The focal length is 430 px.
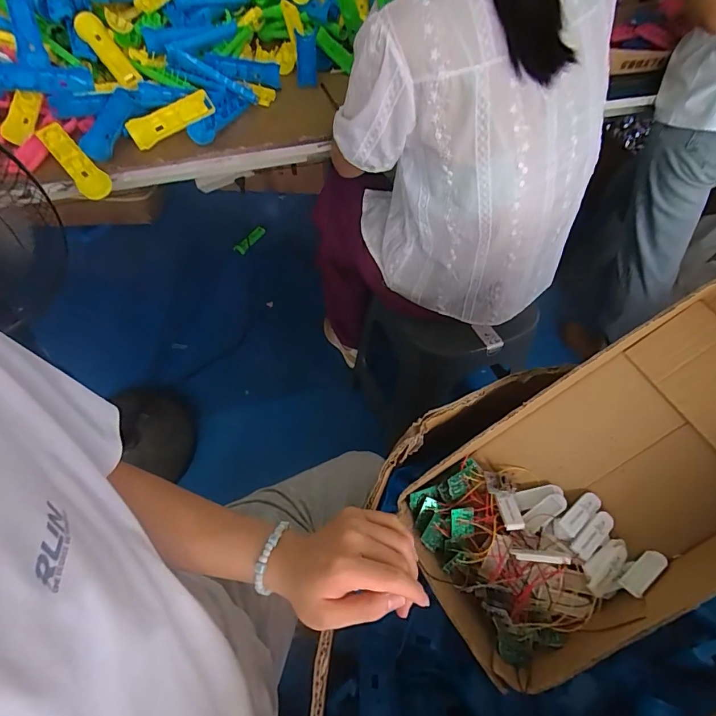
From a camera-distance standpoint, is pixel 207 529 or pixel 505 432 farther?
pixel 505 432

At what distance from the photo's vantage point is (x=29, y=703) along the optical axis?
18.3 cm

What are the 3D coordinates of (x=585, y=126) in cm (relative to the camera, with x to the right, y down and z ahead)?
(33.2, -33.7, 62.8)

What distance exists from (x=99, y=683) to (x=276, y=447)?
118.6cm

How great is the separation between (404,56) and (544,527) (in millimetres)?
606

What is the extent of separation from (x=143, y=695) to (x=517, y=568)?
0.38 m

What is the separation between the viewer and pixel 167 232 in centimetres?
200.4

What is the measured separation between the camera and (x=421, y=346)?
97.1 centimetres

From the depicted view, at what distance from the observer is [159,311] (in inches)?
84.75

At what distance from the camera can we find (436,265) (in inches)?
30.90

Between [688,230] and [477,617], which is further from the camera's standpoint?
[688,230]

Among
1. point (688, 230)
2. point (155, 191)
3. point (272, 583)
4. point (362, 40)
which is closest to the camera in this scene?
point (272, 583)

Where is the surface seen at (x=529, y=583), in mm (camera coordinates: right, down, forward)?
(186, 245, 467)

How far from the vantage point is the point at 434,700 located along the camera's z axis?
547 mm

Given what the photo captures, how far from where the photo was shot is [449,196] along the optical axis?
0.67 metres

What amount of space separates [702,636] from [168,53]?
126.0 cm

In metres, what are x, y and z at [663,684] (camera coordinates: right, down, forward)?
(0.305, 0.325, 0.430)

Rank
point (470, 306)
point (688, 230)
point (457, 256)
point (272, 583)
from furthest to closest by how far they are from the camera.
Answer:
1. point (688, 230)
2. point (470, 306)
3. point (457, 256)
4. point (272, 583)

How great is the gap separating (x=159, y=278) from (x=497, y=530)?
81.18 inches

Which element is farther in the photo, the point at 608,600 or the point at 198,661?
the point at 608,600

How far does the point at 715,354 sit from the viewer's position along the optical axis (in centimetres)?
47.3

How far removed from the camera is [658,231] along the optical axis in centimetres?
115.9

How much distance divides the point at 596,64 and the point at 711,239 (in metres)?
1.29
